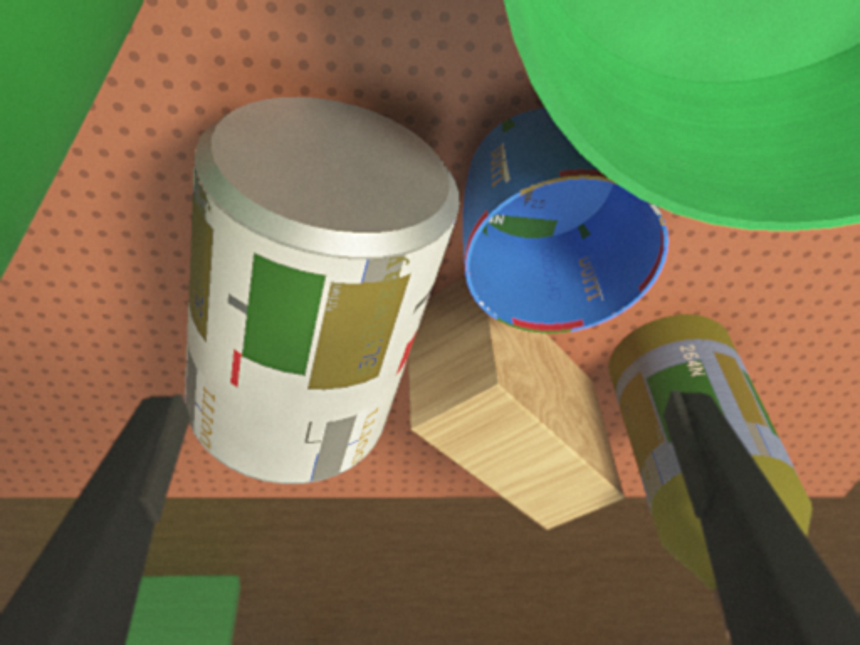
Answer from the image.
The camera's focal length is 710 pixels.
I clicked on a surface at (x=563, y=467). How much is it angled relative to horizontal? 0 degrees
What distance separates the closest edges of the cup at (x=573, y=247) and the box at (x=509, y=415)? 0.014 metres
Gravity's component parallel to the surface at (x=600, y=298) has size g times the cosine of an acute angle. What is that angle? 2 degrees
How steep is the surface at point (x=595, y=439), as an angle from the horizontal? 90 degrees
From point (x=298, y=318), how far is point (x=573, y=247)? 0.113 metres
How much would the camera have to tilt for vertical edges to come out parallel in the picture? 46 degrees
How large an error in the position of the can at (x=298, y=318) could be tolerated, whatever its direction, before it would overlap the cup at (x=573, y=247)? 0.005 metres
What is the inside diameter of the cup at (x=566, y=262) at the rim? 0.058 metres
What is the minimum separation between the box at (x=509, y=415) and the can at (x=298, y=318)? 0.005 metres
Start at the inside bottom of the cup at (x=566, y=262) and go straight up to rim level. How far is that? 0.044 metres
